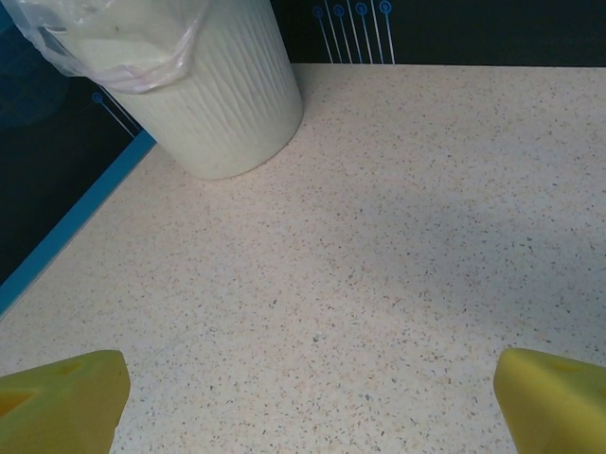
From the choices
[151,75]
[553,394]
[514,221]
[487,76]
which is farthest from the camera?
[487,76]

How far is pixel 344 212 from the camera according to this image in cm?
43.2

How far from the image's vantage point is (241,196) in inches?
19.96

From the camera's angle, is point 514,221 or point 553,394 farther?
point 514,221

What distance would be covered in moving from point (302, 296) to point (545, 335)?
0.217m

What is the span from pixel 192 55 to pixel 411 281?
316mm

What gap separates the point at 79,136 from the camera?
2.111 feet

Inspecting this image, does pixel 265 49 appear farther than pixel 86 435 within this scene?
Yes

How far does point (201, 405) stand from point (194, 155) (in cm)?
30.6

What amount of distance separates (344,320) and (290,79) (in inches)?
13.27

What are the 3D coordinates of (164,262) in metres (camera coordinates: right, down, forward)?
(-0.184, 0.042, 0.486)

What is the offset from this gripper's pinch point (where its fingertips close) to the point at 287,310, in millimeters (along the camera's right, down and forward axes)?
(-19, 48, 292)

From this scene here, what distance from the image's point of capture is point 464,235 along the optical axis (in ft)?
1.200

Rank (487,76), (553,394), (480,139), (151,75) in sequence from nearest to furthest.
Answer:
1. (553,394)
2. (151,75)
3. (480,139)
4. (487,76)

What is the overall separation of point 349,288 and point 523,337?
15.5cm

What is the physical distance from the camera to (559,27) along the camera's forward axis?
1.362 ft

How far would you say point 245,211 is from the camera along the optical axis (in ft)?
1.601

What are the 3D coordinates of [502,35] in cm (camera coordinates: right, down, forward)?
(24.3, -24.1, 45.1)

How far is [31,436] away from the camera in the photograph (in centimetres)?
6.2

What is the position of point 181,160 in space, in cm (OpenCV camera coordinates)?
(-17.3, -9.9, 51.9)

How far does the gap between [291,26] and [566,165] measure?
1.495ft

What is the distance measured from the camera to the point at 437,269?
14.01 inches

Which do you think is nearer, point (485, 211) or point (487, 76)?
point (485, 211)

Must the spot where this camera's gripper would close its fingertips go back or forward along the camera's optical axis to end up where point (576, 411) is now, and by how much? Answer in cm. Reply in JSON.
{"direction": "back", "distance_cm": 2.5}

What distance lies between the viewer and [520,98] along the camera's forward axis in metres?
0.440

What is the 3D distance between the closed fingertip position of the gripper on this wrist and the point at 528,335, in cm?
27.7

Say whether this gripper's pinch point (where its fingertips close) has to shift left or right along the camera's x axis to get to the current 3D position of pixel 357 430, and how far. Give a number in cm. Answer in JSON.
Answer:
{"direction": "right", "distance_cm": 4.2}
